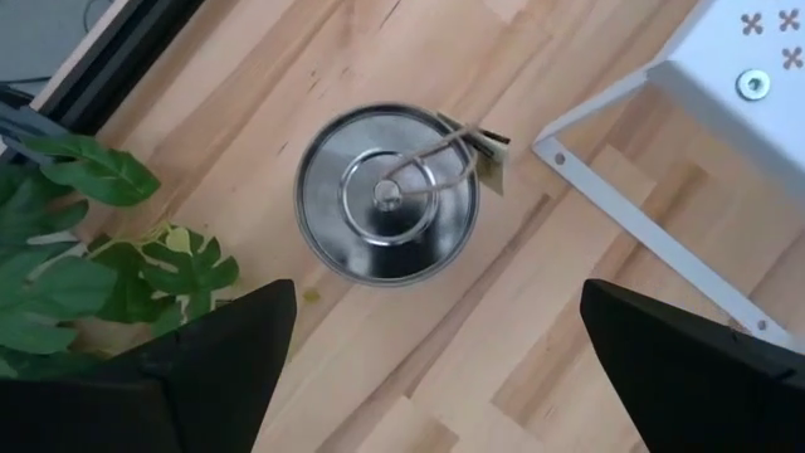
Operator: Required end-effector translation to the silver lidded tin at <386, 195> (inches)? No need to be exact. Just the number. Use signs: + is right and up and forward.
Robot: [-1, +0, +3]
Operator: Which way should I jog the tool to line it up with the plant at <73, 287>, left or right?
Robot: left
